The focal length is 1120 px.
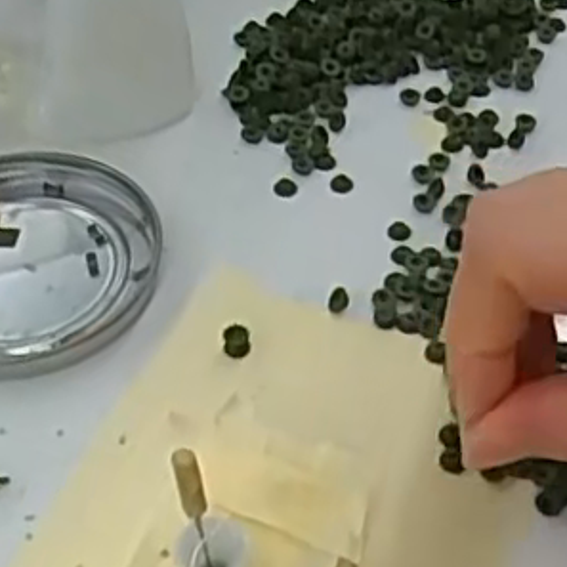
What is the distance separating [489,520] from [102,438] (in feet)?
0.334

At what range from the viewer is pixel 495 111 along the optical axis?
374mm

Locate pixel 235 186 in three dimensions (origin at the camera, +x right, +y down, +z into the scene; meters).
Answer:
(-0.015, -0.031, 0.354)

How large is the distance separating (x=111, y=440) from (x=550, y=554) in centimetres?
11.5

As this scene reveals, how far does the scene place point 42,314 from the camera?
0.321 metres

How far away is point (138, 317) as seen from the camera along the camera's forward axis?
12.62 inches

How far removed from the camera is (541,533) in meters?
0.275

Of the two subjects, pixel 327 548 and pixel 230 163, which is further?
pixel 230 163

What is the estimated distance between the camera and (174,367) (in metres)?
0.310

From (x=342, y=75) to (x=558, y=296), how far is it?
18.6 centimetres

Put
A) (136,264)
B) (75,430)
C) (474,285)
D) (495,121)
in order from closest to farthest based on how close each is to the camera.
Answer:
(474,285) < (75,430) < (136,264) < (495,121)

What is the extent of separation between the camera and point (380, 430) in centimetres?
29.6

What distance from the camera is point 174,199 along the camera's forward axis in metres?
0.344

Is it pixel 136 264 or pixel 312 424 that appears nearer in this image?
pixel 312 424

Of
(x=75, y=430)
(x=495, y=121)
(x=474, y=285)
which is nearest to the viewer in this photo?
(x=474, y=285)

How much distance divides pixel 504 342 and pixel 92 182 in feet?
0.557

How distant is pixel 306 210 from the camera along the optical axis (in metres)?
0.349

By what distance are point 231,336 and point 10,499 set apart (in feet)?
0.231

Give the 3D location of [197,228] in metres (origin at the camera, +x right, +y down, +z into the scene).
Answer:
(-0.026, -0.017, 0.339)

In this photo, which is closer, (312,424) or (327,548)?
(327,548)

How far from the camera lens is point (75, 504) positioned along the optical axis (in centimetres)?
28.4

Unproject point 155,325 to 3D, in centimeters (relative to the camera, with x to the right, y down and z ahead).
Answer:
(-3.6, 1.2, 31.9)

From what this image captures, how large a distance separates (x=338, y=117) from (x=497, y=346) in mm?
163
